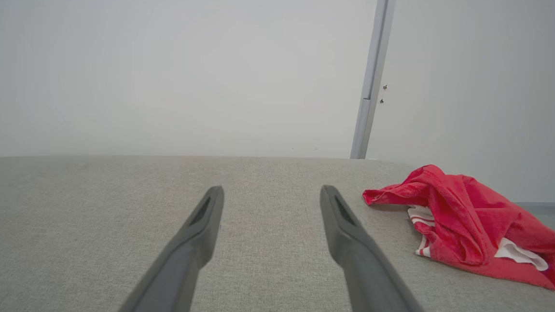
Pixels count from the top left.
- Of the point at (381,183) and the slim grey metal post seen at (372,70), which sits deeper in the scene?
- The slim grey metal post seen at (372,70)
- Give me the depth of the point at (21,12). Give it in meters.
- About 0.490 meters
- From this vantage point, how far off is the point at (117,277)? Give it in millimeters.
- About 233 millimeters
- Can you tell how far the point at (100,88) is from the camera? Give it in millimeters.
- About 584 millimeters
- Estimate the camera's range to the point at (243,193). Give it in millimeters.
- About 365 millimeters
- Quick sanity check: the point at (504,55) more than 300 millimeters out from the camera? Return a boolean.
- True
